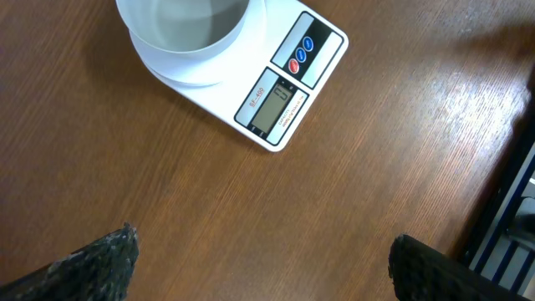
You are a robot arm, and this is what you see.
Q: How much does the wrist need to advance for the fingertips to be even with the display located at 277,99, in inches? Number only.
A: 8.5
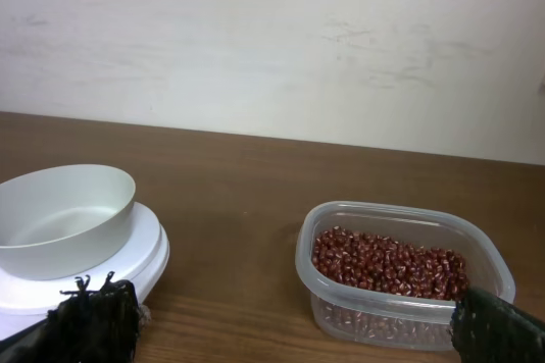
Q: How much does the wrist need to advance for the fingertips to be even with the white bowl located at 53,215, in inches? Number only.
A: 7.8
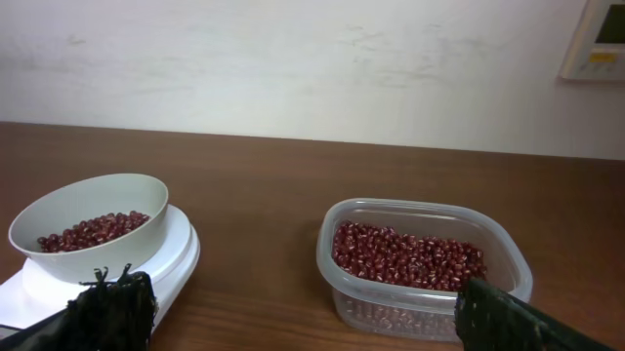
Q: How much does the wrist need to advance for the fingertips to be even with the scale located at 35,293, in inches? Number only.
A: 4.9
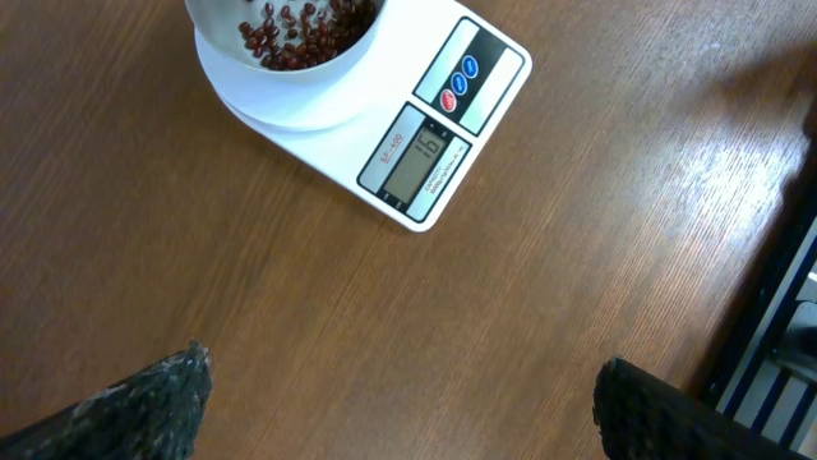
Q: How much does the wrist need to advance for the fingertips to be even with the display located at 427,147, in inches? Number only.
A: 8.5
